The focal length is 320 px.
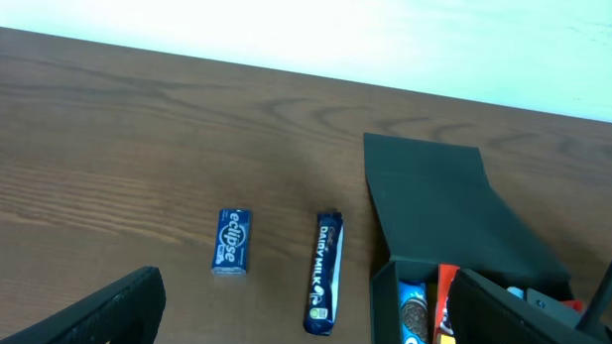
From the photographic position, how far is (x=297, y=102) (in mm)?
556

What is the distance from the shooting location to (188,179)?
1.468ft

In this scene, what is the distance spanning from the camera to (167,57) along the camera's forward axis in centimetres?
58.0

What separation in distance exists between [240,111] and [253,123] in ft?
0.11

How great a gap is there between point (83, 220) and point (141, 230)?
2.86 inches

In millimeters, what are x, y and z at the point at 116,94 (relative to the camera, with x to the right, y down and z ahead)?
(-308, -126, 517)

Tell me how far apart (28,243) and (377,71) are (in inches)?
22.99

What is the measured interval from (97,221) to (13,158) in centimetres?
16.4

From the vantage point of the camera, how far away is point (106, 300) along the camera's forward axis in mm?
71

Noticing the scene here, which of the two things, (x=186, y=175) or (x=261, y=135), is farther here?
(x=261, y=135)

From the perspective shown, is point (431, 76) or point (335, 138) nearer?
point (335, 138)

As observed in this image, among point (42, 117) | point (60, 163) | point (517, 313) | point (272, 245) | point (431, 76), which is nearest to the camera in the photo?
point (517, 313)

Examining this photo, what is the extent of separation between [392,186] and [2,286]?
0.48 meters

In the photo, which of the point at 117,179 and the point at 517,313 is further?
the point at 117,179

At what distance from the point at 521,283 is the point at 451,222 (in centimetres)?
9.4

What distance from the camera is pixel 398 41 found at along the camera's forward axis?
1.833ft

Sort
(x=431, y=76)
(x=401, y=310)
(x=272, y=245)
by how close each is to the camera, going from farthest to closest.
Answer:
(x=431, y=76), (x=272, y=245), (x=401, y=310)

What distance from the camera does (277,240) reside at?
1.361 feet

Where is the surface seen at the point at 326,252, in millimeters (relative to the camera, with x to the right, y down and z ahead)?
(25, 96, 387)

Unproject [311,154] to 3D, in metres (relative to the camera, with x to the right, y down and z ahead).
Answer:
(0.009, -0.028, 0.498)

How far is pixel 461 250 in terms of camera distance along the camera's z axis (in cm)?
35.4

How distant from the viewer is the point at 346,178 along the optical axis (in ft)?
1.58

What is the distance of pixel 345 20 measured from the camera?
53.7 centimetres
